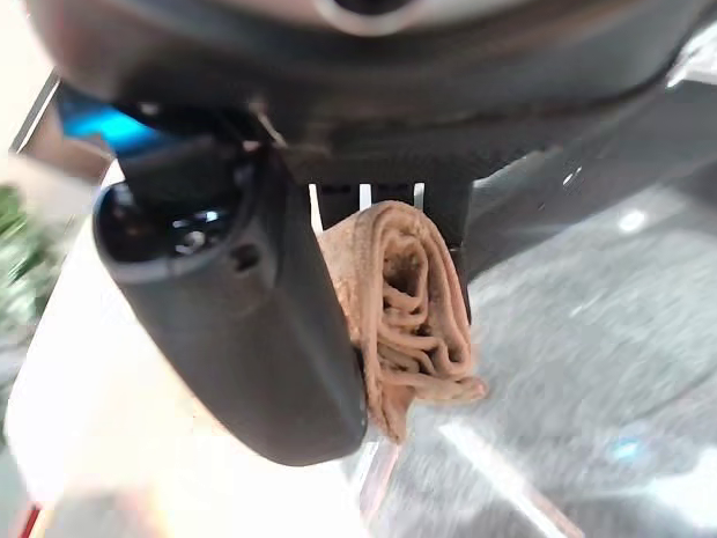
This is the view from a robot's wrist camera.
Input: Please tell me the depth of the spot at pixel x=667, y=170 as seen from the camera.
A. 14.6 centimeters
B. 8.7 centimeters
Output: A
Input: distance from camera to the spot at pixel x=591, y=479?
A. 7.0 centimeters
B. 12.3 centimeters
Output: B
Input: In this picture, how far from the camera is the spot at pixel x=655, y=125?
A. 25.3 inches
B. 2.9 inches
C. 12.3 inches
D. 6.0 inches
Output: D
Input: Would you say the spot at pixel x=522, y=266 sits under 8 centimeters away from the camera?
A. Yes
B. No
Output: B
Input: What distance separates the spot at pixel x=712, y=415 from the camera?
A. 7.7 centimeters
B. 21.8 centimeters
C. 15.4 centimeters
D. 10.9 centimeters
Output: D
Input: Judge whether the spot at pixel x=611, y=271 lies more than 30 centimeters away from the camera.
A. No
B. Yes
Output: A
